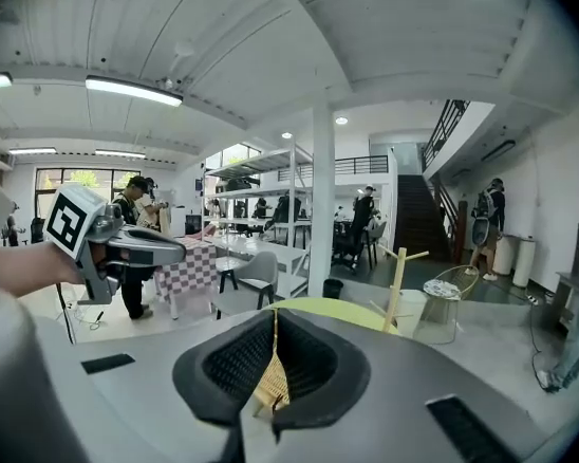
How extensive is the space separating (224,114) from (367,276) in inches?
133.98

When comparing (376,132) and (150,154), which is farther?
(376,132)

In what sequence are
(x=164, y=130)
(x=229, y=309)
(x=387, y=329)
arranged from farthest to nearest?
(x=164, y=130)
(x=229, y=309)
(x=387, y=329)

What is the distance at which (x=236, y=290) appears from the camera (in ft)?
4.559

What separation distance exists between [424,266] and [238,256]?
3.738 m

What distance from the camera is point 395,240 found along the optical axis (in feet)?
10.215

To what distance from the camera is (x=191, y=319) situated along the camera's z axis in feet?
4.679

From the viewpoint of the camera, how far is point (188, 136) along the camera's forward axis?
9.371 feet

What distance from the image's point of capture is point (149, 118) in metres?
1.869

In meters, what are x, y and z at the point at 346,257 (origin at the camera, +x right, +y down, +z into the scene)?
(0.941, 0.429, 2.579)

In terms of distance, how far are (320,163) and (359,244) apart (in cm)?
123.6

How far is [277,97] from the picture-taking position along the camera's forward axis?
195.3 centimetres

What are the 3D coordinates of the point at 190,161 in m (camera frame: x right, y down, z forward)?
(-2.913, -2.102, 4.004)

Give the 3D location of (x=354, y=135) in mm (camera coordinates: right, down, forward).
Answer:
(3035, -4356, 6451)

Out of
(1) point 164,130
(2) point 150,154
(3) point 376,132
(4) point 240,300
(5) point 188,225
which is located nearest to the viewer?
(4) point 240,300

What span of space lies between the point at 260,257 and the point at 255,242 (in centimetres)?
118.4

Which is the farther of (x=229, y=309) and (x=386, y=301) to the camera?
(x=386, y=301)

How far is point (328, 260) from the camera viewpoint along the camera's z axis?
6.860 feet

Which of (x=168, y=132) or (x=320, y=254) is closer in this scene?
(x=320, y=254)

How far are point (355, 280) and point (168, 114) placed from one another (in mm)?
3978

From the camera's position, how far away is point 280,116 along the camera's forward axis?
2.198m

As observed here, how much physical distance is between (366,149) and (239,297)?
7640mm

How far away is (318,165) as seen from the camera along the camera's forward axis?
1.939 meters
